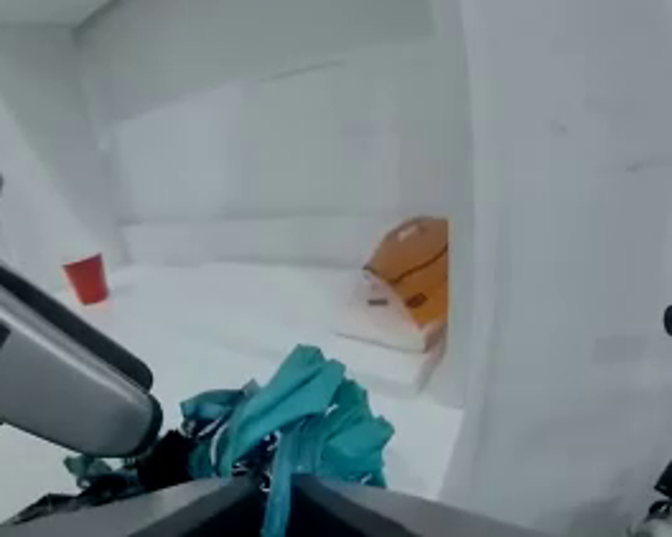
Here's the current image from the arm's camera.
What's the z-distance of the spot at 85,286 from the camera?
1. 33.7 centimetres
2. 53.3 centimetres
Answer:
2. 53.3 centimetres
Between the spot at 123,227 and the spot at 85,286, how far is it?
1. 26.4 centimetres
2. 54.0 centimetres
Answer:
1. 26.4 centimetres
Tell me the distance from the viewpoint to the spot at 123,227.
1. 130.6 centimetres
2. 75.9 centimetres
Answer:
2. 75.9 centimetres
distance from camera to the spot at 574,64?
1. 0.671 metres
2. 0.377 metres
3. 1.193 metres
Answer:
2. 0.377 metres
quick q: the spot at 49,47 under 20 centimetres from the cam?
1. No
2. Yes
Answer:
1. No
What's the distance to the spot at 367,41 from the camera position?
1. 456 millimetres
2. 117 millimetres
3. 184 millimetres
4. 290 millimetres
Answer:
1. 456 millimetres
